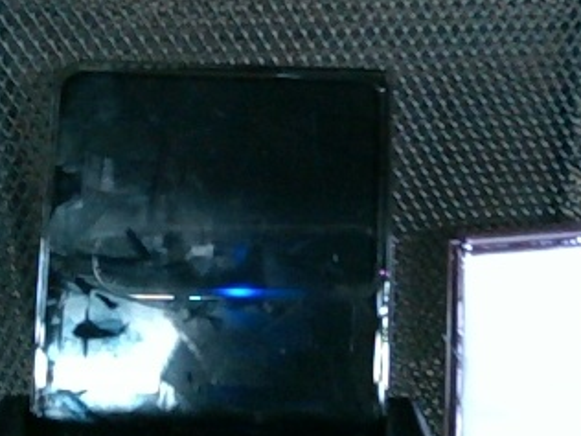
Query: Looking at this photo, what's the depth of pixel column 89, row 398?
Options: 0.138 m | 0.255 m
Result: 0.138 m
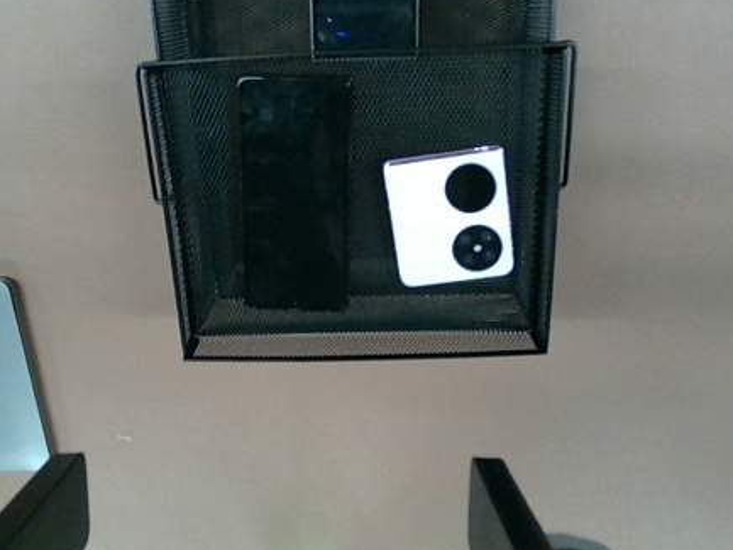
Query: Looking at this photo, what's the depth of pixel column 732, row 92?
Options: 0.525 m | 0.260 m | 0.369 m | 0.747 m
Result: 0.525 m
